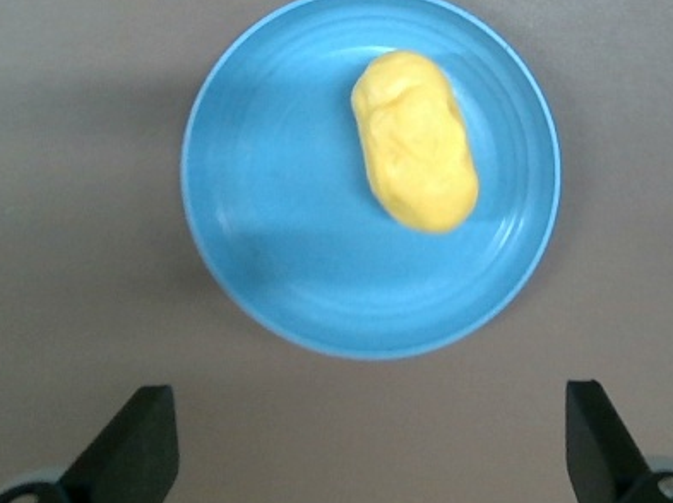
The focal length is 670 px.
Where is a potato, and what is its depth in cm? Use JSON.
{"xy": [413, 134], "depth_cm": 31.0}
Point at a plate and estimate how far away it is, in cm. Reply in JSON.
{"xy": [295, 236], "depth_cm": 36.7}
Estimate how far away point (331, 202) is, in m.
0.365
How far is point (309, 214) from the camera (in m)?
0.366
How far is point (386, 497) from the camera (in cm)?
39.9
